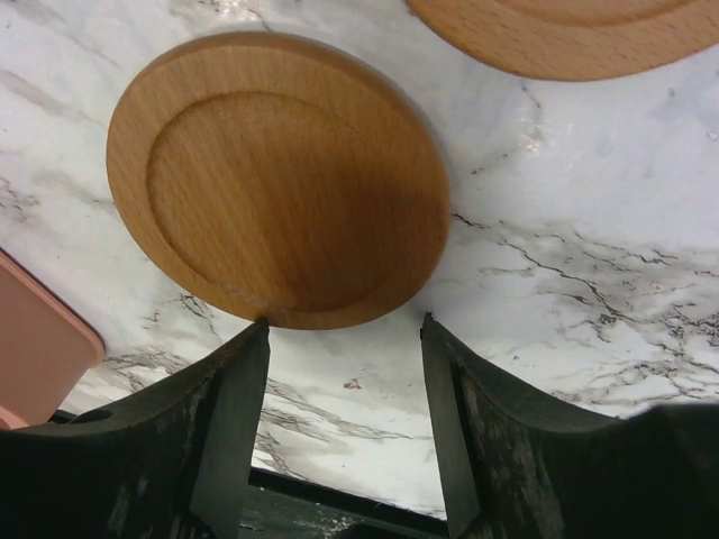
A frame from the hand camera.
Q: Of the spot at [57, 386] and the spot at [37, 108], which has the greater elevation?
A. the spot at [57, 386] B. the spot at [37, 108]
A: A
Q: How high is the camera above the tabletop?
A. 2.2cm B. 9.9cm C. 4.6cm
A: B
